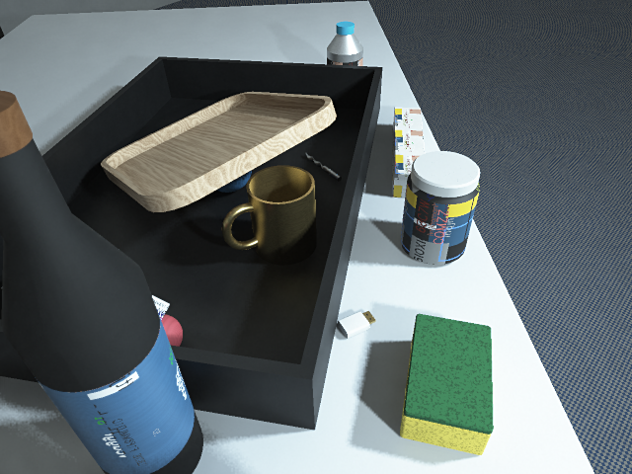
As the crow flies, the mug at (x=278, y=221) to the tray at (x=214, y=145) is 0.178 meters.
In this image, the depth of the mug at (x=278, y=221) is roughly 0.506 meters.
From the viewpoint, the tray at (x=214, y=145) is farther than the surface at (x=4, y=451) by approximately 0.226 meters.
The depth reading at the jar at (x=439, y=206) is 0.486 meters.
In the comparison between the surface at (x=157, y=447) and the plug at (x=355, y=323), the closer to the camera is the surface at (x=157, y=447).
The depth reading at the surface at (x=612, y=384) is 1.358 meters.
